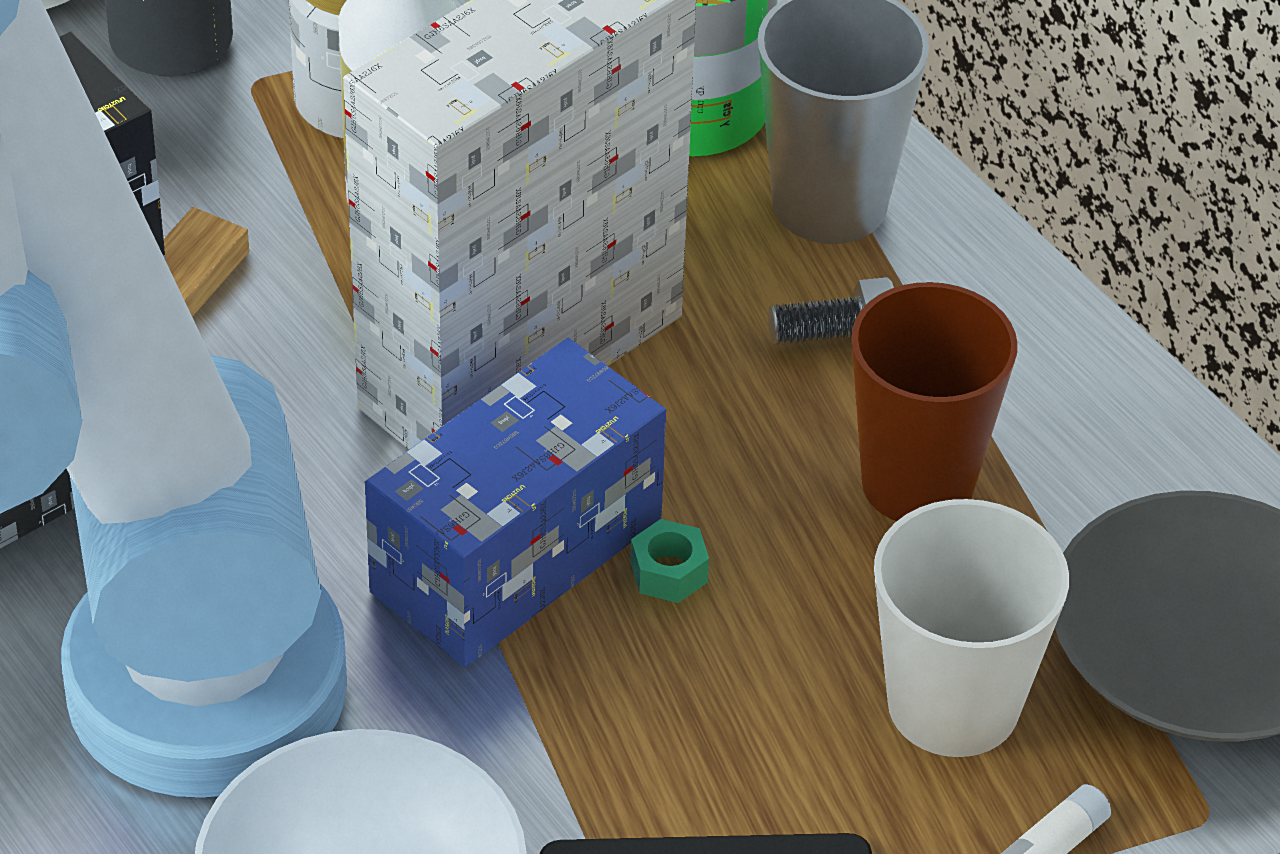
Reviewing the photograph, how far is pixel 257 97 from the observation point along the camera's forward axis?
195.6cm

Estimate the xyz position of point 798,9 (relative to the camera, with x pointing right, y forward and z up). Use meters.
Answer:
(0.077, 1.860, 0.203)

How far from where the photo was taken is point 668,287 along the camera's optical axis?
1.832 meters

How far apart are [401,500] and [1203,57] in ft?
2.608

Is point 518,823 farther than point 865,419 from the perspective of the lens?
No

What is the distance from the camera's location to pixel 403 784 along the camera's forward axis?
1.643 meters

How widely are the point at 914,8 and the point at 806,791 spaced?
0.980m

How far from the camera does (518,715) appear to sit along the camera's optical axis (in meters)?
1.689

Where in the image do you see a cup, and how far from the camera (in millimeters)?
(836, 135), 1827 millimeters

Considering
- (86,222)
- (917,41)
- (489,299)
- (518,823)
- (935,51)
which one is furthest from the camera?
(935,51)

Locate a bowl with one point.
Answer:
[1180,613]

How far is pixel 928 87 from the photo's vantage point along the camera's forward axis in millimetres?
2562

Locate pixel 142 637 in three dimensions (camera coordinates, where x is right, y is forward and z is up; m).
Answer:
(-0.206, 1.579, -0.087)

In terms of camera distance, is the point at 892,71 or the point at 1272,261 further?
the point at 1272,261

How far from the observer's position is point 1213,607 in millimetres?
1735

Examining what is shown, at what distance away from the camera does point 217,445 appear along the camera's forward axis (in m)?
1.545

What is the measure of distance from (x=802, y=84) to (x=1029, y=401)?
0.659ft

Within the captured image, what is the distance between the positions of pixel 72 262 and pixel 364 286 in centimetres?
31.6

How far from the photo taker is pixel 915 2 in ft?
8.301
